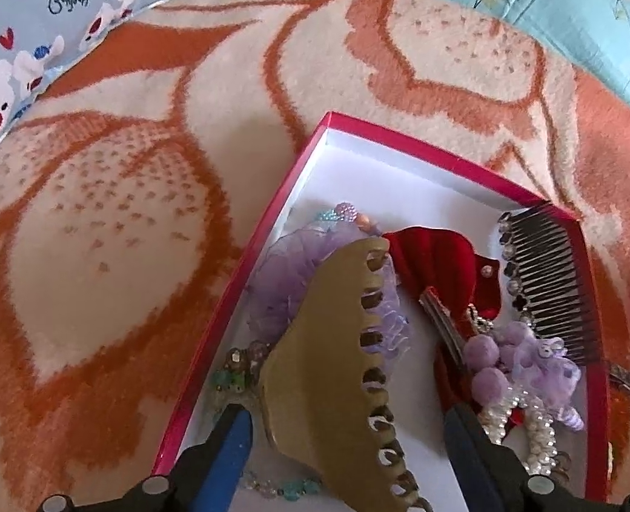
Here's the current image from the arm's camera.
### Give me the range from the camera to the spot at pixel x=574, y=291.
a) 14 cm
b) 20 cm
b)

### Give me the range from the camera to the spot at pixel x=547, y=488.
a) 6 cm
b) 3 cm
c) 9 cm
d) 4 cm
a)

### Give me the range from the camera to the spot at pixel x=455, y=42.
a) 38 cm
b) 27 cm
a)

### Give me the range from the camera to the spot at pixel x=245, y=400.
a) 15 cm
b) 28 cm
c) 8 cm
a)

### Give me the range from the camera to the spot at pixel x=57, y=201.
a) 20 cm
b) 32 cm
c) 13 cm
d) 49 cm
a)

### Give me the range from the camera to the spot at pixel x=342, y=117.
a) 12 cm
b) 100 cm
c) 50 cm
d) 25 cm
d)

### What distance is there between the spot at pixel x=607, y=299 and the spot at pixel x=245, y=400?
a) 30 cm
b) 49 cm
a)

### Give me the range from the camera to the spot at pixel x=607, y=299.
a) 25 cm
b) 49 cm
a)

